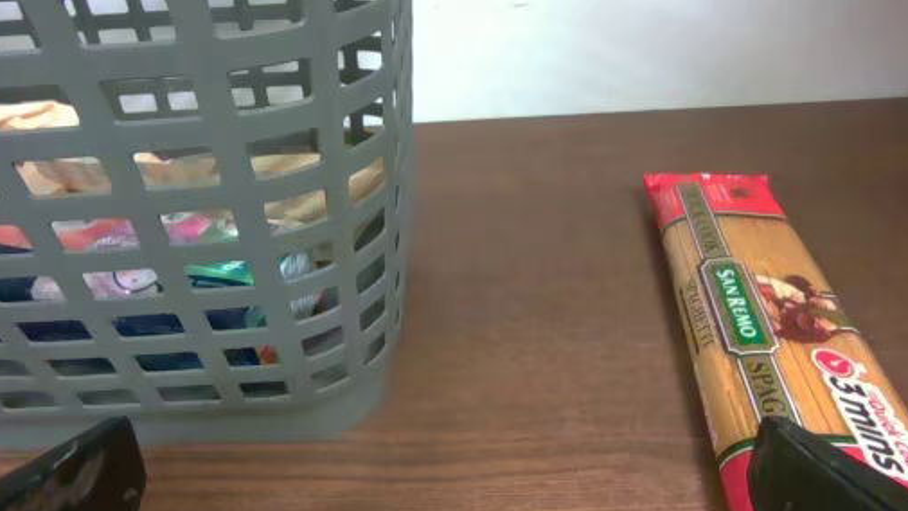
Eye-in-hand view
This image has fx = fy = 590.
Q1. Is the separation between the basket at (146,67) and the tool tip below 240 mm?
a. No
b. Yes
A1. b

